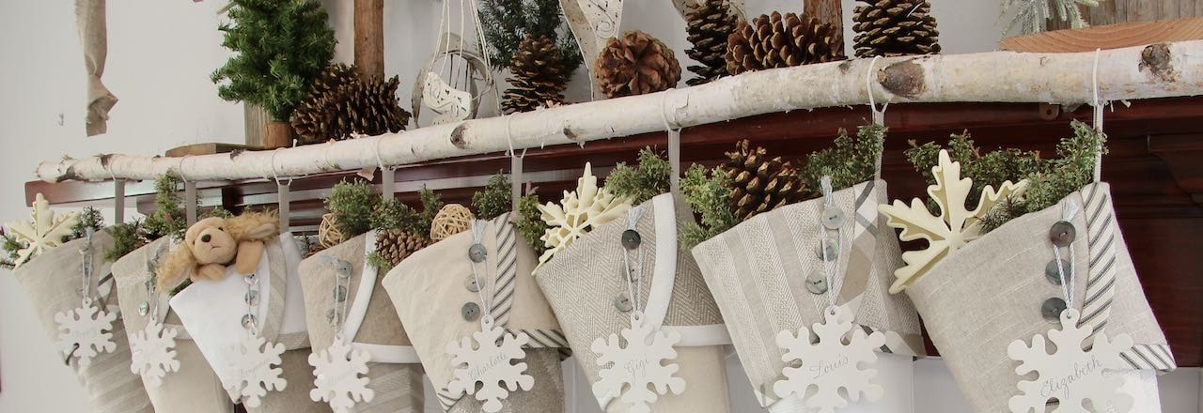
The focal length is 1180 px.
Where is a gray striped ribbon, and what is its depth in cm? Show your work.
Location: (1105, 282)
Edges: (1086, 189), (1139, 369)
Size in pixels = sqrt((1139 - 1086)^2 + (369 - 189)^2) = 188 px
Real size ≈ 14.7 cm
Distance from the camera = focal length * real size / size in pixels = 1180 * 14.7 / 188 = 92.3 cm
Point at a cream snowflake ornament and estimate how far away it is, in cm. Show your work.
Location: (947, 221)
Edges: (890, 286), (1025, 179)
Size in pixels = sqrt((1025 - 890)^2 + (286 - 179)^2) = 172 px
Real size ≈ 14.6 cm
Distance from the camera = focal length * real size / size in pixels = 1180 * 14.6 / 172 = 100.2 cm
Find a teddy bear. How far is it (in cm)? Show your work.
Location: (218, 248)
Edges: (158, 274), (277, 222)
Size in pixels = sqrt((277 - 158)^2 + (274 - 222)^2) = 130 px
Real size ≈ 16.4 cm
Distance from the camera = focal length * real size / size in pixels = 1180 * 16.4 / 130 = 148.9 cm
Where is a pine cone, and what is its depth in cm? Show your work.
Location: (782, 43)
Edges: (726, 48), (842, 38)
Size in pixels = sqrt((842 - 726)^2 + (48 - 38)^2) = 116 px
Real size ≈ 11.2 cm
Distance from the camera = focal length * real size / size in pixels = 1180 * 11.2 / 116 = 113.9 cm
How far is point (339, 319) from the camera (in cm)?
140.7
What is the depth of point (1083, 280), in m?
0.93
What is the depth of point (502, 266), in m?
1.28
